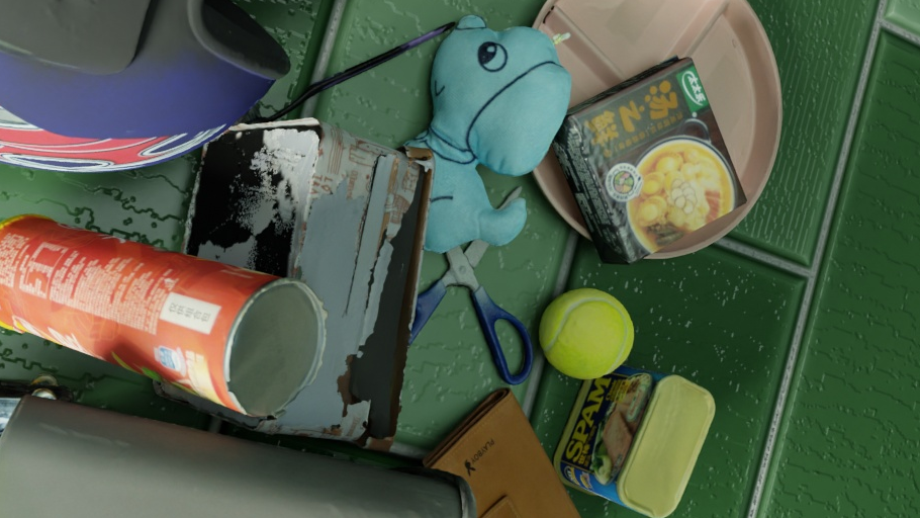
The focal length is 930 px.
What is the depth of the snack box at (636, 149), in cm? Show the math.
Edges: (613, 86), (678, 240)
Physical size across the line of sight ~ 11.9 cm
Size in the image = sqrt((678 - 613)**2 + (240 - 86)**2) = 167 px
Distance = focal length * physical size / size in the image = 930 * 11.9 / 167 = 66.3 cm
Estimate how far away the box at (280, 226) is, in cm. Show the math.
Edges: (326, 123), (269, 434)
Physical size across the line of sight ~ 19.5 cm
Size in the image = sqrt((326 - 269)**2 + (434 - 123)**2) = 316 px
Distance = focal length * physical size / size in the image = 930 * 19.5 / 316 = 57.4 cm
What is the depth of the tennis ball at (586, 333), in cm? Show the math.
Edges: (538, 333), (634, 333)
Physical size across the line of sight ~ 6.9 cm
Size in the image = 634 - 538 = 96 px
Distance = focal length * physical size / size in the image = 930 * 6.9 / 96 = 66.8 cm
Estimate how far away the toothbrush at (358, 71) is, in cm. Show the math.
Edges: (253, 123), (450, 22)
Physical size across the line of sight ~ 15.2 cm
Size in the image = sqrt((450 - 253)**2 + (123 - 22)**2) = 221 px
Distance = focal length * physical size / size in the image = 930 * 15.2 / 221 = 64.0 cm
